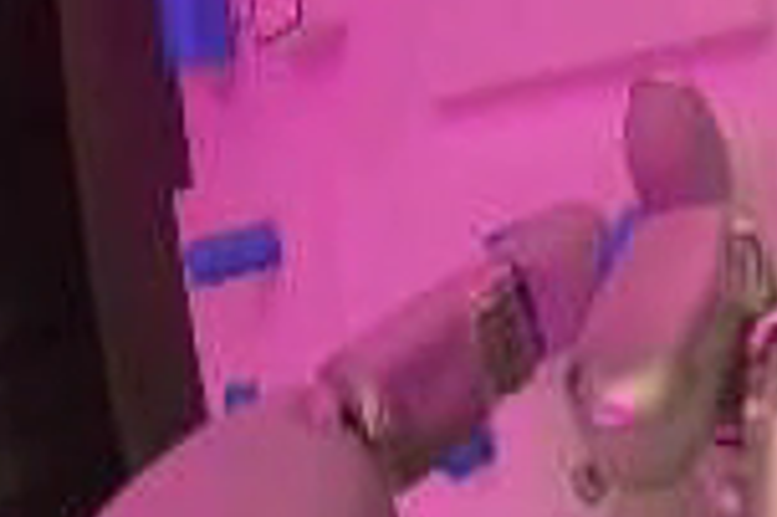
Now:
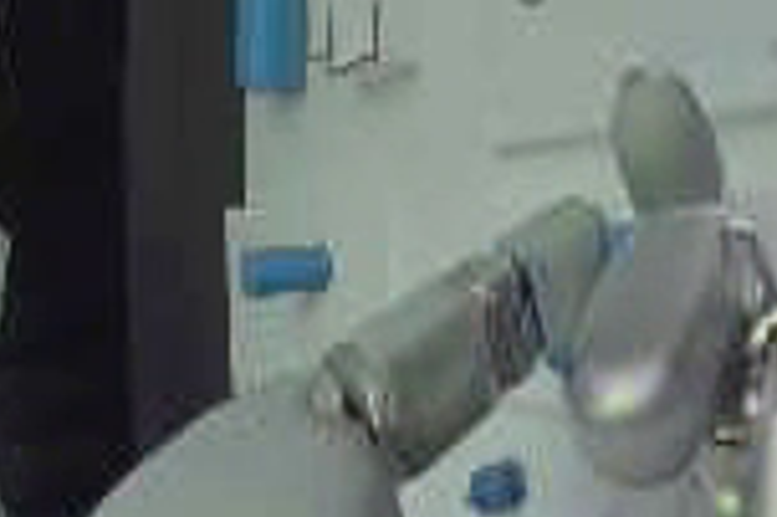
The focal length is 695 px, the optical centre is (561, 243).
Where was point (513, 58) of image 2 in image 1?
[440, 7]
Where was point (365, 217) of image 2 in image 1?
[312, 188]
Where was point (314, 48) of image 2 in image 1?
[239, 19]
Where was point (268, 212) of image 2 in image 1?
[214, 193]
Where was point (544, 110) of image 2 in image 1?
[475, 58]
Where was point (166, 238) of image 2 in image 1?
[121, 224]
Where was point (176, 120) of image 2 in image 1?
[117, 104]
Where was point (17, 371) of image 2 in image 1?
out of view
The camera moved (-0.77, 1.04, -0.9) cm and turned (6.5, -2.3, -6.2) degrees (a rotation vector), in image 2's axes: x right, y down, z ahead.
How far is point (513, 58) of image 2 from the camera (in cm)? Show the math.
Same point in image 1: (440, 7)
Lens distortion: too large to triangulate
Estimated depth: about 21.6 cm
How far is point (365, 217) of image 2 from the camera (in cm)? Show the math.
Same point in image 1: (312, 188)
Lens distortion: too large to triangulate
Estimated depth: about 27.8 cm
